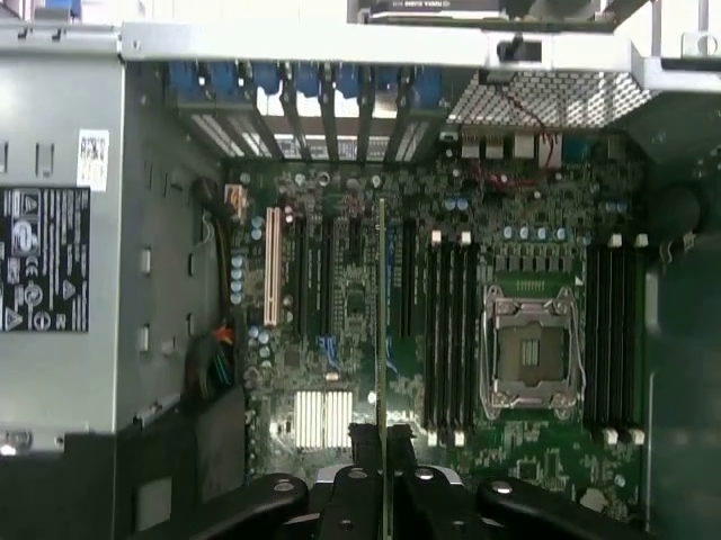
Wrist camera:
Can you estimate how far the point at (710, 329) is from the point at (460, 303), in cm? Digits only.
16.1

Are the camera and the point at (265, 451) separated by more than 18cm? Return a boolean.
True

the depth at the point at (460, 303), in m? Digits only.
0.339

